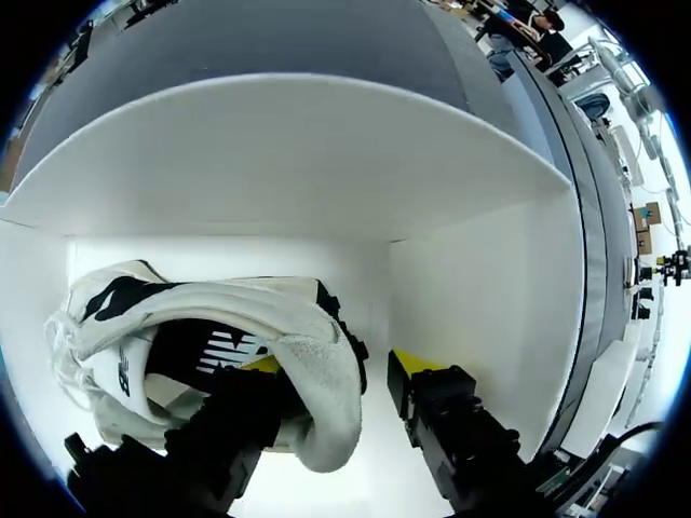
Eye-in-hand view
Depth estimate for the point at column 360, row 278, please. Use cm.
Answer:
17.1cm or so.
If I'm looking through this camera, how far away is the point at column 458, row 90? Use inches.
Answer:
It's about 8.2in away.
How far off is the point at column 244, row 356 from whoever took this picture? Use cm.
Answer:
Roughly 11.3cm from the viewpoint.
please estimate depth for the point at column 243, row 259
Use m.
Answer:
Looks like 0.156m.
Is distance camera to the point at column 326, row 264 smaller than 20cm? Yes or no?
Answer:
yes
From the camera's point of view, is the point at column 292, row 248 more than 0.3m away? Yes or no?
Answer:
no
